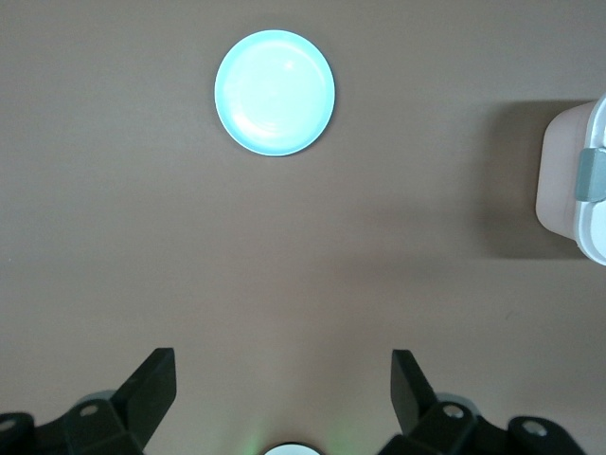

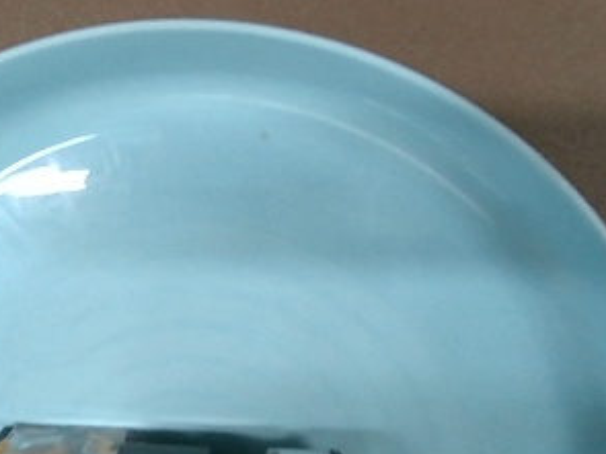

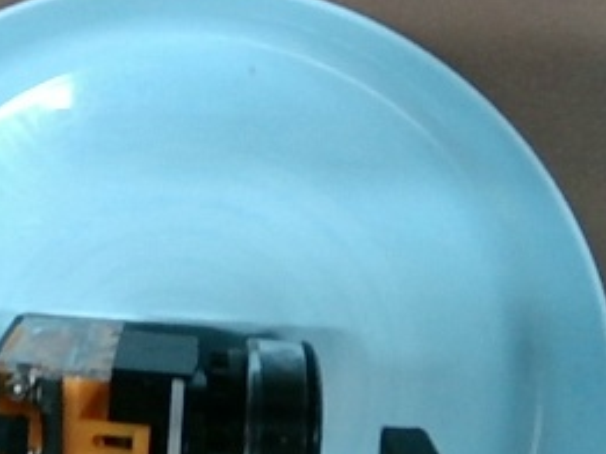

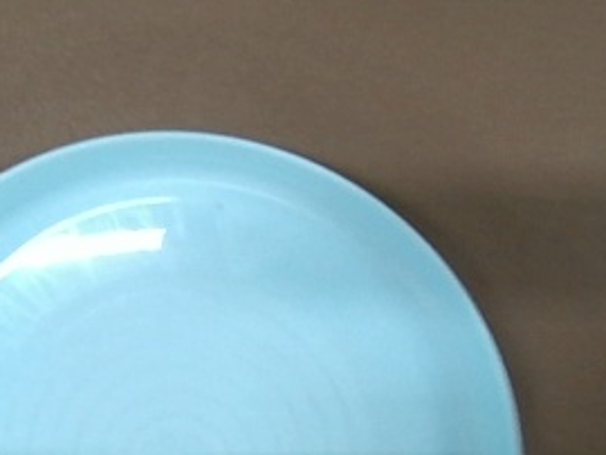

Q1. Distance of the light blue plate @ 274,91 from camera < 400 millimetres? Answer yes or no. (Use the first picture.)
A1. no

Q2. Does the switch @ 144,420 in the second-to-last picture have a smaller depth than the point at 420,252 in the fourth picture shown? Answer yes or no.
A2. yes

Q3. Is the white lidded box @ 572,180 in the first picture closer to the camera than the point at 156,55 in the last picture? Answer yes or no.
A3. no

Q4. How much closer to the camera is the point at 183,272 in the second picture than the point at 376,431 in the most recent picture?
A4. 86 millimetres

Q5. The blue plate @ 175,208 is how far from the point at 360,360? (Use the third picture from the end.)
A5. approximately 45 millimetres

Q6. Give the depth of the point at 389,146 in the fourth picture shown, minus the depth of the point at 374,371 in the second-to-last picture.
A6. 35 millimetres

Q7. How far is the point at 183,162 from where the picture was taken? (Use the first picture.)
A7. approximately 600 millimetres

